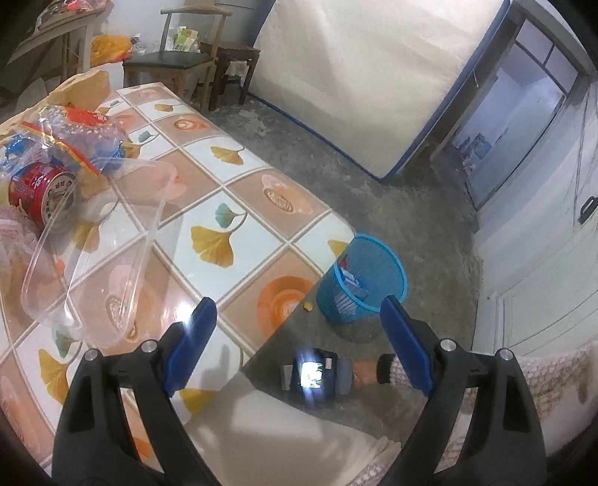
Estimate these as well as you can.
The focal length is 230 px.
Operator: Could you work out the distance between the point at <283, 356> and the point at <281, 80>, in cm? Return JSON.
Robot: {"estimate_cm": 164.0}
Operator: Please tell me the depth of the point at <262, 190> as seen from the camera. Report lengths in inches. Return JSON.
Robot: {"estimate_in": 10.1}
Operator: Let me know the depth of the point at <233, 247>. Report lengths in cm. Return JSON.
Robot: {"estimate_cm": 20.2}
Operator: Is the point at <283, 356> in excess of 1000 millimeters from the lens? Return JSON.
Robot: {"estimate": false}
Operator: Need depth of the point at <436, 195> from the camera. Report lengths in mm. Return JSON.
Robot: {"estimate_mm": 1661}
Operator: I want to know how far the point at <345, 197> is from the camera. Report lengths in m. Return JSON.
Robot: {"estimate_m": 1.129}
